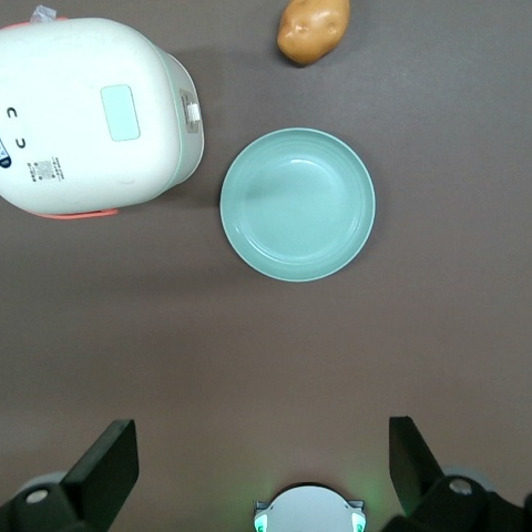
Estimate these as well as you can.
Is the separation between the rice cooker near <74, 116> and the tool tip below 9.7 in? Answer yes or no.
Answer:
No.
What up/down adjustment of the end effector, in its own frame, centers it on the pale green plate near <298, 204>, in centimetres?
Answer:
Shift 8.2 cm up.
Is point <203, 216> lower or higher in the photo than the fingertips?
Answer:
Point <203, 216> is higher in the photo.
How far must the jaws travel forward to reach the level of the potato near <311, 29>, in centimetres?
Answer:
Estimated 33.9 cm.
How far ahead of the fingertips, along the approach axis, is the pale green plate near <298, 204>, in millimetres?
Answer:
About 424 mm along the axis.
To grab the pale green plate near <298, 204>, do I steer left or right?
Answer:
The pale green plate near <298, 204>? right.
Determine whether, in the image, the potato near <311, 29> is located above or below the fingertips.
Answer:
The potato near <311, 29> appears above the fingertips in the image.
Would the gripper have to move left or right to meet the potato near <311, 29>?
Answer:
Right, no doubt.
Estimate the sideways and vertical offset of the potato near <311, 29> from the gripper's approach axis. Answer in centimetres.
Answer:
Move the gripper 2.7 cm right and 26.8 cm up.
